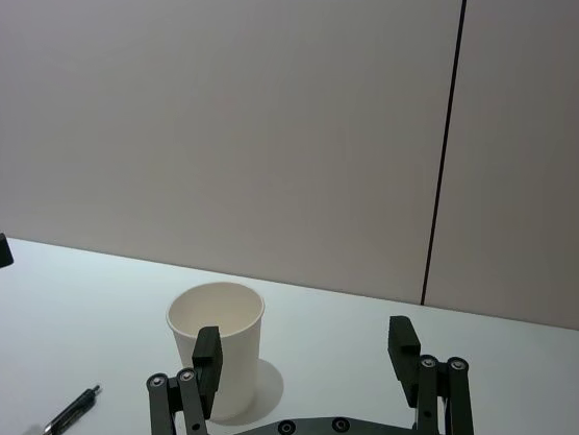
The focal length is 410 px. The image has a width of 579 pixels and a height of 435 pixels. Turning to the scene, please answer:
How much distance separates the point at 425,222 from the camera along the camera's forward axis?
50.8 centimetres

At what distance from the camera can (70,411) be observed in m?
0.401

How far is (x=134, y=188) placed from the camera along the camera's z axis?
0.627m

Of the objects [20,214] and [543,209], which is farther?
[20,214]

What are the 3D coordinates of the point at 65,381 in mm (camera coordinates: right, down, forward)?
(-242, 176, 444)

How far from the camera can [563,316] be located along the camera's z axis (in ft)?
1.642

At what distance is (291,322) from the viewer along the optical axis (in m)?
0.530

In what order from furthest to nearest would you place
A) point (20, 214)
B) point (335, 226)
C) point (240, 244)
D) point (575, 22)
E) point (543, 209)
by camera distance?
point (20, 214) → point (240, 244) → point (335, 226) → point (543, 209) → point (575, 22)

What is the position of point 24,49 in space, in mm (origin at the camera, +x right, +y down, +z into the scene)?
(-374, -237, 576)

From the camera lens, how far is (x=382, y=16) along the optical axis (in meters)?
0.428

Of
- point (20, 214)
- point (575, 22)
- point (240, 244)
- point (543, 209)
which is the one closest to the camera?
point (575, 22)

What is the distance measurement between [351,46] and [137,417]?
445 millimetres

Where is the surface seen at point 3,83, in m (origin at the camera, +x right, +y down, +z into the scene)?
(-0.426, -0.199, 0.610)

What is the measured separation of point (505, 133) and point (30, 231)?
763mm

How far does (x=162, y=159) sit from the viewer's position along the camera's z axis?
0.590 m

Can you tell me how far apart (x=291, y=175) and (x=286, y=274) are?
0.505ft

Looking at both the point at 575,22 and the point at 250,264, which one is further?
the point at 250,264

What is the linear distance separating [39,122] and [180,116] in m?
0.246

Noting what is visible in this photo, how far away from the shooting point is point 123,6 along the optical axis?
0.512m

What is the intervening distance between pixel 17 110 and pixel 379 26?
0.548m

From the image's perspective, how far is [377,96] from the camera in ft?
1.519

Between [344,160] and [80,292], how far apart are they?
0.410 m

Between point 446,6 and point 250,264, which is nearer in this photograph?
point 446,6
